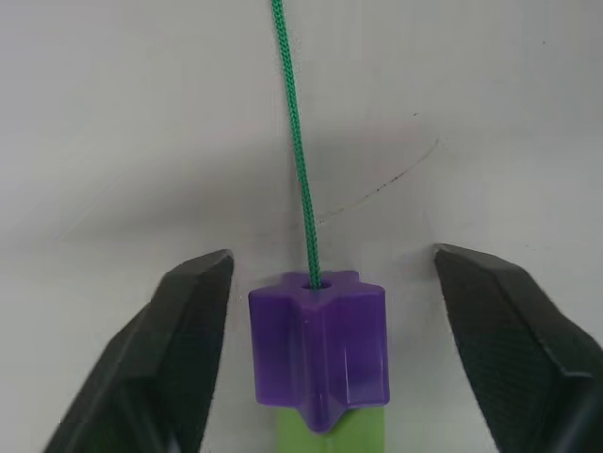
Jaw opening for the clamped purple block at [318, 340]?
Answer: approximately 32 millimetres
